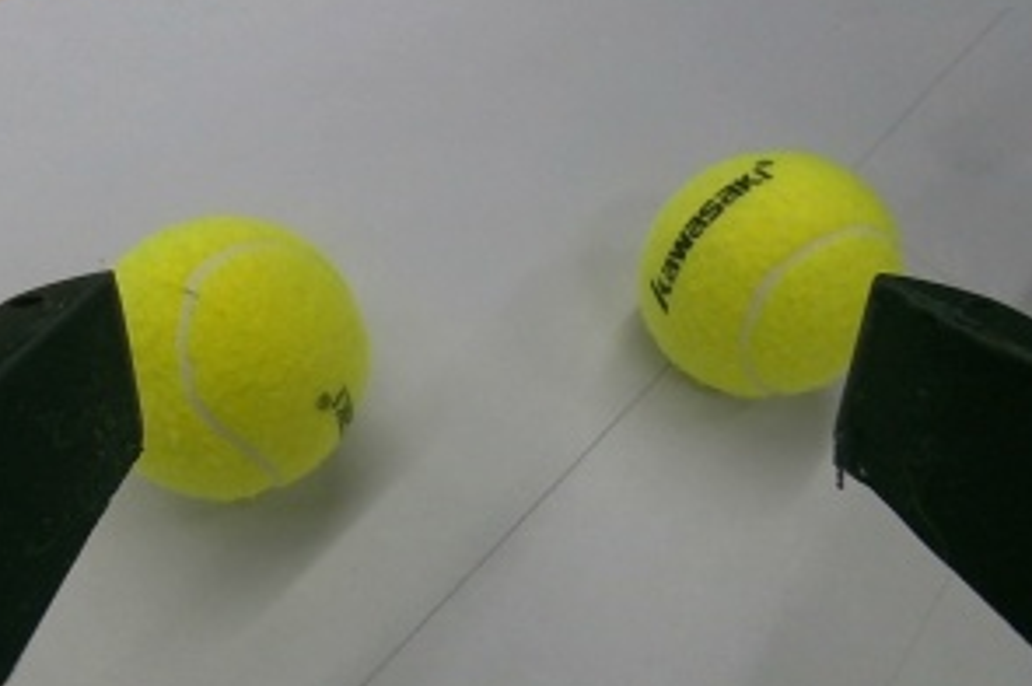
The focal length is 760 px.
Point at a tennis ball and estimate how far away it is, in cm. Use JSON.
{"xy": [771, 239], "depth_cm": 18.1}
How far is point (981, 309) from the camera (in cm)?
7.9
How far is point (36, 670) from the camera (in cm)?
17.1
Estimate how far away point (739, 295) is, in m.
0.18
